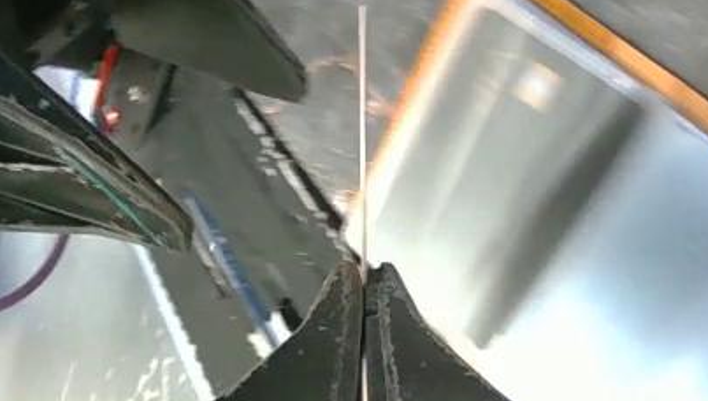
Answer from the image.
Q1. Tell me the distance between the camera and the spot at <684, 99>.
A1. 178 mm

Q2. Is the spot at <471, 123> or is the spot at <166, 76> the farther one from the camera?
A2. the spot at <166, 76>

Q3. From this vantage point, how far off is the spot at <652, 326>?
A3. 176 mm

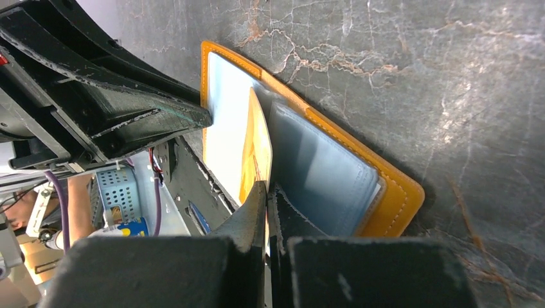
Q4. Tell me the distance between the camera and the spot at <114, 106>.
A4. 186 mm

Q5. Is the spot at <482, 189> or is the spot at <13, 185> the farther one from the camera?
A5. the spot at <13, 185>

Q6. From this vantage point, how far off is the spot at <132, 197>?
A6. 725 mm

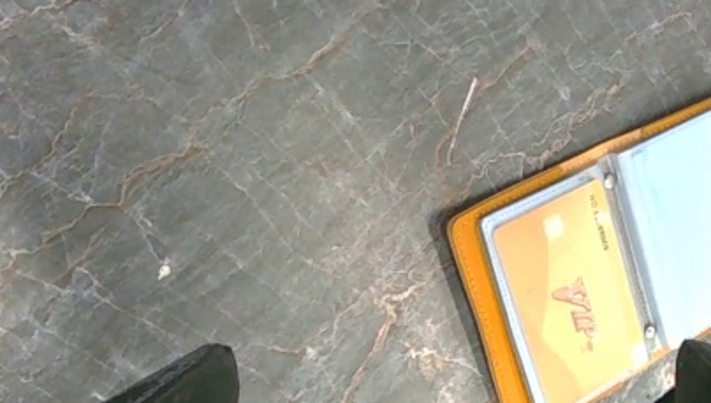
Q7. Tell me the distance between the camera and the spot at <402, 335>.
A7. 289 mm

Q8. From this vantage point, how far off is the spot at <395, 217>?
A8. 284 mm

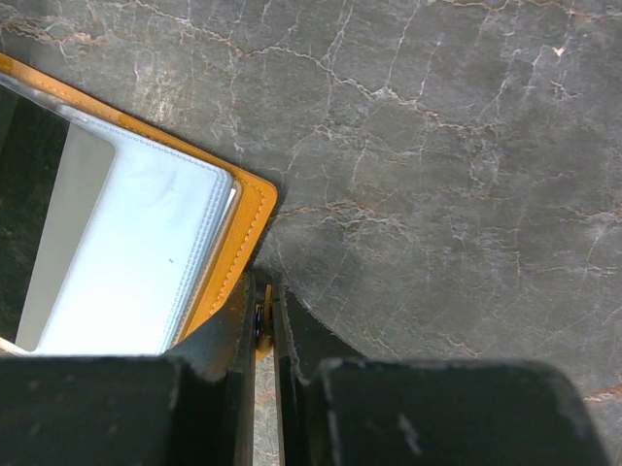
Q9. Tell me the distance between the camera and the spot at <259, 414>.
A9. 97 mm

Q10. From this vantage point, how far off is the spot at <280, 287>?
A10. 130 mm

